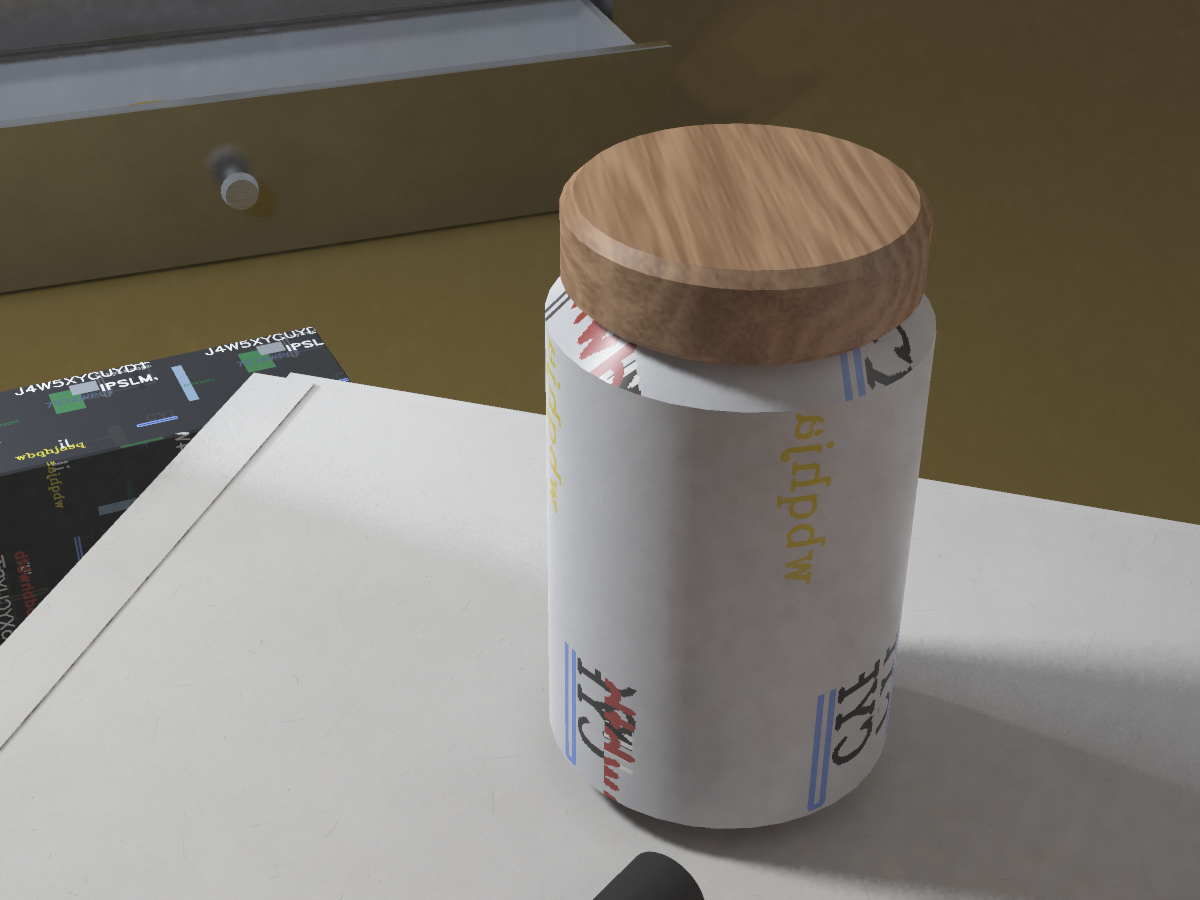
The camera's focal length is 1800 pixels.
How far does the camera sit from the jar at (732, 466)?
A. 0.17 metres
B. 0.26 metres
B. 0.26 metres

Can you estimate how far the jar at (732, 466) is from the spot at pixel (988, 683)?
A. 0.17 metres
B. 0.10 metres
C. 0.06 metres
D. 0.28 metres
B. 0.10 metres

how much deeper in the frame is the spot at pixel (224, 395) than the spot at pixel (405, 701)
A. 0.35 metres
B. 0.16 metres
A. 0.35 metres

How much distance separates the camera from the spot at pixel (476, 818)?
A. 0.15 metres
B. 0.31 metres
C. 0.07 metres
D. 0.04 metres
B. 0.31 metres

Could you work out the distance between the spot at pixel (536, 549) and the spot at pixel (531, 745)?
A. 0.09 metres
B. 0.04 metres
C. 0.06 metres
D. 0.12 metres
C. 0.06 metres

Can you tell how far the spot at pixel (988, 683) is from the camera?
A. 0.17 metres
B. 0.34 metres
B. 0.34 metres

Need to know the nearer one: the spot at pixel (929, 434) or the spot at pixel (531, 745).
A. the spot at pixel (929, 434)
B. the spot at pixel (531, 745)
B. the spot at pixel (531, 745)

Camera distance of the spot at pixel (536, 549)?
A. 1.62 metres
B. 0.37 metres
C. 0.78 metres
D. 3.39 metres
B. 0.37 metres

